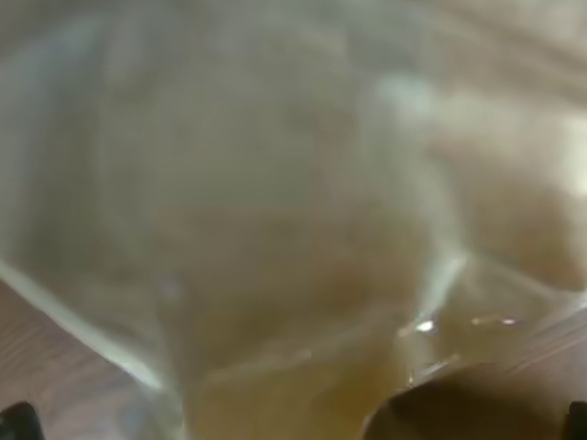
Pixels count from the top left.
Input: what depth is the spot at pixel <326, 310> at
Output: 11.8 cm, roughly.
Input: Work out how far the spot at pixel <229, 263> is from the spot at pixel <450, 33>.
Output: I get 6.7 cm.
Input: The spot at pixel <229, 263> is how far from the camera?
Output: Roughly 12.1 cm.
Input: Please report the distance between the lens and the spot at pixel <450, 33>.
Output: Its depth is about 9.8 cm.
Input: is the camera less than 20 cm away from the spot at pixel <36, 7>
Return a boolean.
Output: True
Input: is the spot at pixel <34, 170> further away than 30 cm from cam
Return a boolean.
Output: False
